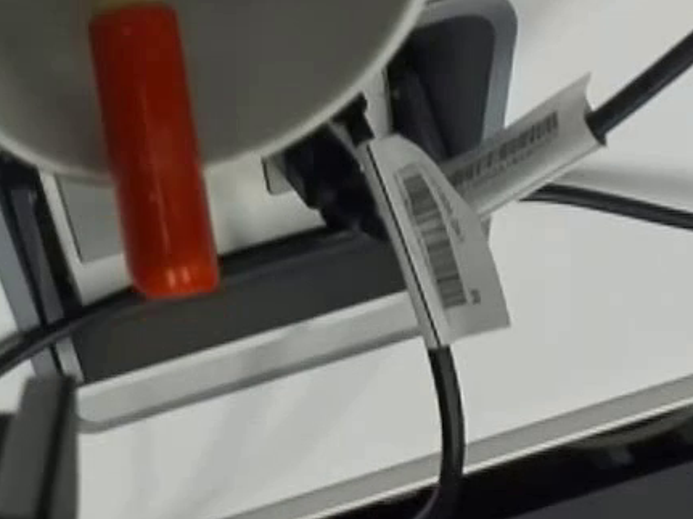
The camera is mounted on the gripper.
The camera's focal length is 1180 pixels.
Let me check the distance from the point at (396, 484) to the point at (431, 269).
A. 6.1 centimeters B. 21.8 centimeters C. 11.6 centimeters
B
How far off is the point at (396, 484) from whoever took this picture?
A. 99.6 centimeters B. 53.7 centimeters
B
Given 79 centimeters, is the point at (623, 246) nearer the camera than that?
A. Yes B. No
A
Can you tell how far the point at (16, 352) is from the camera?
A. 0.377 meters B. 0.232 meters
A
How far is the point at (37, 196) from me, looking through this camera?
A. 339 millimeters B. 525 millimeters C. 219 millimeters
A
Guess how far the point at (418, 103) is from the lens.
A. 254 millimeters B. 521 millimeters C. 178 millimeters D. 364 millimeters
D
